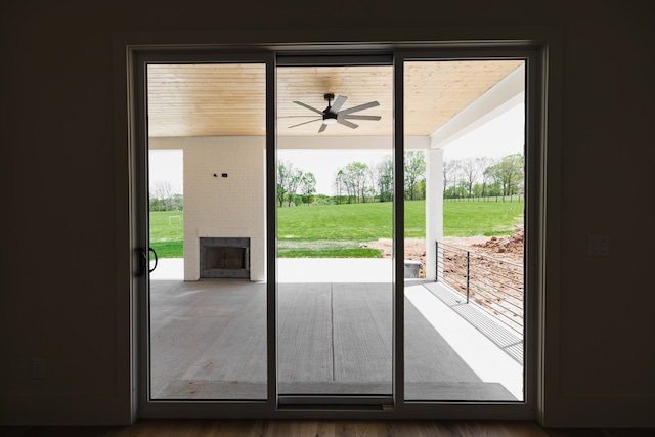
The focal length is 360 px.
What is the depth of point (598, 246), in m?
2.012
